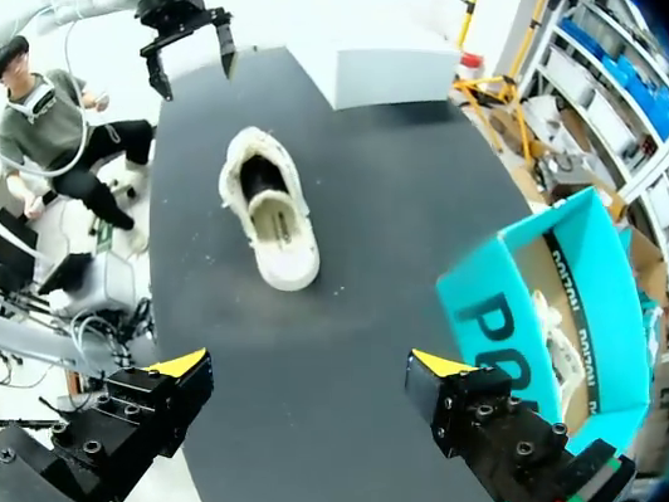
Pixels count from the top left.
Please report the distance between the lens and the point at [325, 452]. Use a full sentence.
The point at [325, 452] sits 25.1 cm from the camera.

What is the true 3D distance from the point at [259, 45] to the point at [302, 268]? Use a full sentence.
The point at [302, 268] lies at a distance from the point at [259, 45] of about 115.3 cm.

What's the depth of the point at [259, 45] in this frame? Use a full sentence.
The distance between the lens and the point at [259, 45] is 89.8 cm.

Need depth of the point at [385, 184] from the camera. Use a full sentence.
The point at [385, 184] has a depth from the camera of 40.8 cm.

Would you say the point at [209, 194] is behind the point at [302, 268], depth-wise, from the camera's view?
Yes.

